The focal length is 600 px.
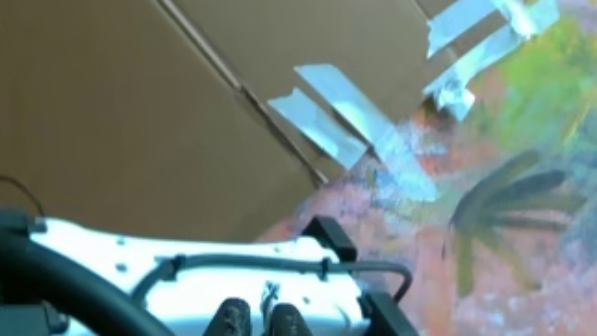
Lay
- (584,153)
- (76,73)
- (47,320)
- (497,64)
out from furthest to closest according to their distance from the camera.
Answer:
(584,153), (497,64), (76,73), (47,320)

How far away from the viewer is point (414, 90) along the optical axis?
3.293ft

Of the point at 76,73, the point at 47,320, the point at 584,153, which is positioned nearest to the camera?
the point at 47,320

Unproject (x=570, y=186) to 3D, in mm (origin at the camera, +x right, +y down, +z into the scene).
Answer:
(479, 30, 1097)

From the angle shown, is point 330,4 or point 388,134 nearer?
point 330,4

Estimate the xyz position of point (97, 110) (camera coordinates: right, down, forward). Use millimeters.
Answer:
(-319, -91, 934)

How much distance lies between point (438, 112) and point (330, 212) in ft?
0.814

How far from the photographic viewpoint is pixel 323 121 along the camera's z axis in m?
0.994

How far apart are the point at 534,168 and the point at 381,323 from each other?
2.709ft

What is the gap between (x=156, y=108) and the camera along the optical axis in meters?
0.946

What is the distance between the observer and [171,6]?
35.77 inches

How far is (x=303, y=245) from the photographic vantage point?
1.196 ft

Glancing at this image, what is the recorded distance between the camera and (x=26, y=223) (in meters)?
0.255

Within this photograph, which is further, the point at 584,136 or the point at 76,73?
the point at 584,136

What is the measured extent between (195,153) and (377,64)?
329 mm

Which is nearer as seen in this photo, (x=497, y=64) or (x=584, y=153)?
(x=497, y=64)

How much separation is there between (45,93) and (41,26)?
0.340 feet

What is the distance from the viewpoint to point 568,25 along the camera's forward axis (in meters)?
1.015

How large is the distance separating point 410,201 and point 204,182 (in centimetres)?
35.5

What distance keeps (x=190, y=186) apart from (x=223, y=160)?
70 millimetres

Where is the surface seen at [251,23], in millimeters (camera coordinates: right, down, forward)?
(-75, -229, 932)

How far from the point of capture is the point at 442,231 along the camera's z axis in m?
1.084

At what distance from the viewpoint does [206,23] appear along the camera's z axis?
0.922m
